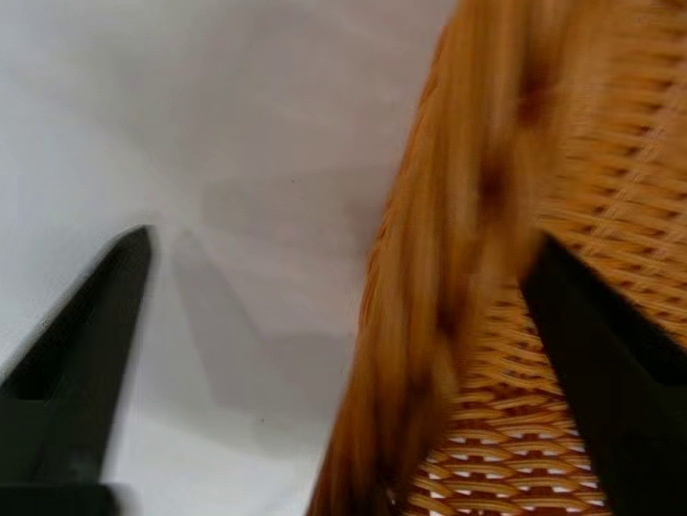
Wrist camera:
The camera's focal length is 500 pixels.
### Is the spot at (664, 205) less than 300 mm away from where the picture was taken? Return a boolean.
true

### Compute the depth of the spot at (310, 166) in camera coordinates. Tell me briefly.
The camera is 141 mm from the spot at (310, 166).

### If I'm looking through this camera, how far away is the spot at (193, 396)? Tell me briefly.
About 167 mm from the camera.

### What is the distance between the camera and the spot at (89, 224)? Tell me briefly.
133 mm from the camera.

